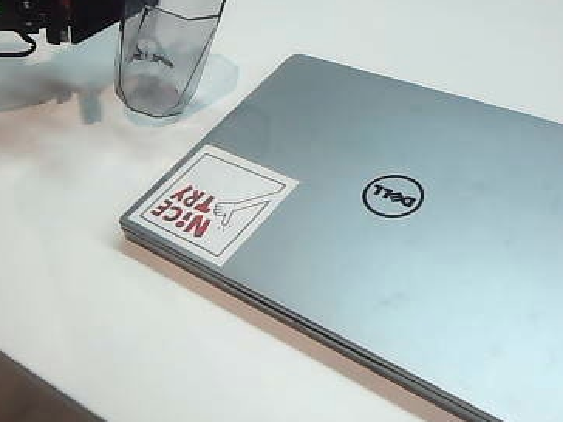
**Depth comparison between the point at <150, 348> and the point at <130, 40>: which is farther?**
the point at <130, 40>

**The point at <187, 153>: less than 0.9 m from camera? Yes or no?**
yes

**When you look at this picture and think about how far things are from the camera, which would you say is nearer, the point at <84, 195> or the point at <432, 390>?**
the point at <432, 390>

